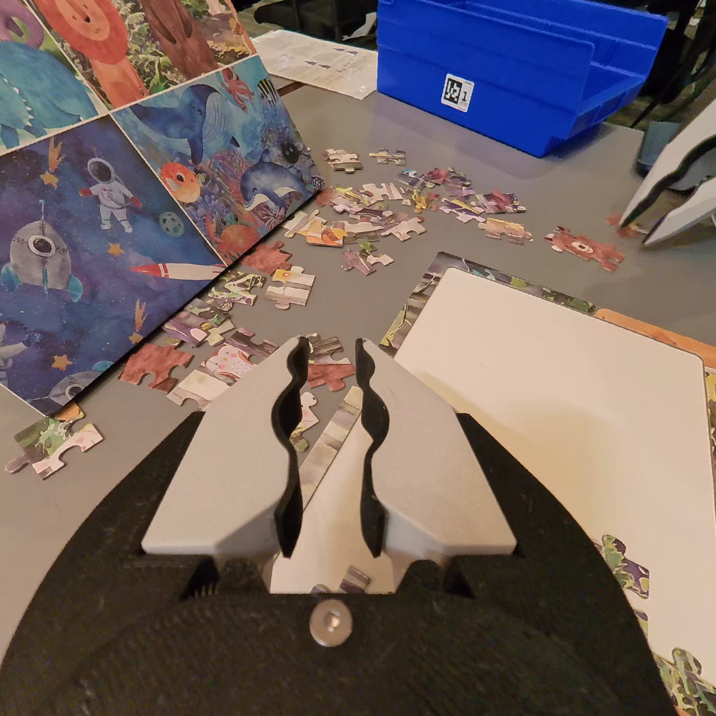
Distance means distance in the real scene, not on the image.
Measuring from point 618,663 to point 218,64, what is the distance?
37.9 cm

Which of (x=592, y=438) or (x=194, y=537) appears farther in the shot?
(x=592, y=438)

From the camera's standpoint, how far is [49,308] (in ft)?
0.611

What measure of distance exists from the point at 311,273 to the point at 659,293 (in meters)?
0.283

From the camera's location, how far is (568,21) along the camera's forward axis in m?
0.528

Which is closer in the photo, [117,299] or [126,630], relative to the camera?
[126,630]

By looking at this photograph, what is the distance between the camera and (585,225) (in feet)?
1.209

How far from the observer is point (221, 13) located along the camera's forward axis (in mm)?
284

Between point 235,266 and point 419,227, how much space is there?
0.169 m

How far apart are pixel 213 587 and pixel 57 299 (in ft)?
0.673

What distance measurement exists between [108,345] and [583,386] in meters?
0.299

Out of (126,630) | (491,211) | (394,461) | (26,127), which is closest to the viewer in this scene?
(126,630)

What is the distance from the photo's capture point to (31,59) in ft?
0.630

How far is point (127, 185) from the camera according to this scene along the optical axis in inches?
8.79

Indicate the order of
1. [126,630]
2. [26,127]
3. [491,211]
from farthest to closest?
1. [491,211]
2. [26,127]
3. [126,630]

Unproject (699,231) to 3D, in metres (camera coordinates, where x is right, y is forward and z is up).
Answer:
(0.329, 0.377, 0.120)

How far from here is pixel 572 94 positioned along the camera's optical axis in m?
0.396

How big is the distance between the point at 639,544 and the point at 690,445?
80 millimetres

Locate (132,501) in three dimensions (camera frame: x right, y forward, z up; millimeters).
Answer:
(-45, 67, -29)

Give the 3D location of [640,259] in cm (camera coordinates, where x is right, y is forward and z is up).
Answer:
(24.8, 33.9, 8.5)

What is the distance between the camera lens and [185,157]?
25.4 cm

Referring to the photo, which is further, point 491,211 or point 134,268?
point 491,211

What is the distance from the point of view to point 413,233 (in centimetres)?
33.4
